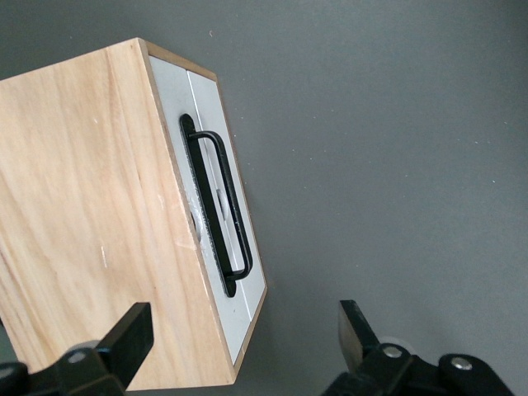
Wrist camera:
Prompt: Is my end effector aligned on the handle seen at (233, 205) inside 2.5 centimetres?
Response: No.

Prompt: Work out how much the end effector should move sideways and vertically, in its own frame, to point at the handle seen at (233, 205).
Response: Left 2.5 centimetres, up 4.2 centimetres.

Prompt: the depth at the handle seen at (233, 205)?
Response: Roughly 34.6 centimetres.

